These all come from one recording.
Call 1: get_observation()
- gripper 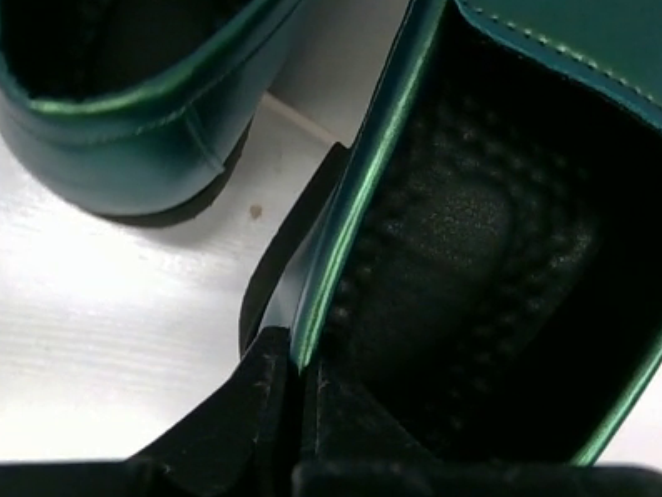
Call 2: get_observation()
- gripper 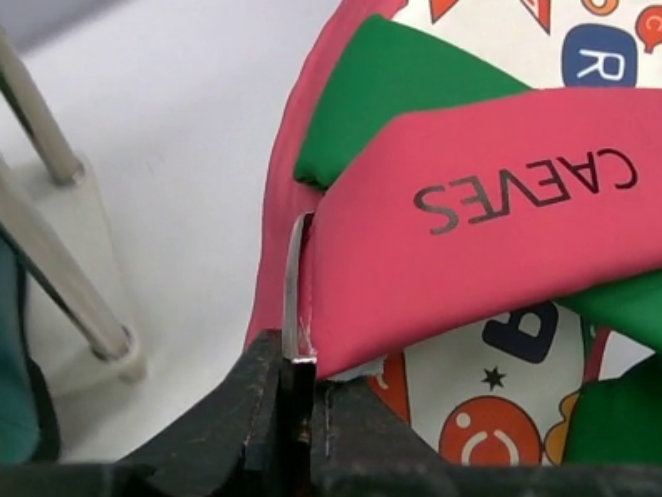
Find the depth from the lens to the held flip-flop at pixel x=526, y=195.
4.7 in
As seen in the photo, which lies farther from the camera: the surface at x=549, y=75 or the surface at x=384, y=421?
the surface at x=549, y=75
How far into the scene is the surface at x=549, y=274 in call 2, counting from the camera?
4.5 in
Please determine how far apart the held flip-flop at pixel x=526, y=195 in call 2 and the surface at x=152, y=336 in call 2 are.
18.3 in
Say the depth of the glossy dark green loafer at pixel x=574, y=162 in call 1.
6.6 in
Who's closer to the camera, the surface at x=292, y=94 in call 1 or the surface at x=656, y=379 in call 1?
the surface at x=292, y=94 in call 1
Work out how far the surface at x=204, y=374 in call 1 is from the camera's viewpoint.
12.1 in
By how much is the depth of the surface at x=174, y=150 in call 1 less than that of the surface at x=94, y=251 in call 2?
13.2 in
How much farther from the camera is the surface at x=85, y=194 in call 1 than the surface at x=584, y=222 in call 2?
2.4 in
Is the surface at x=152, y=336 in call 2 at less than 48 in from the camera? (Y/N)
Y
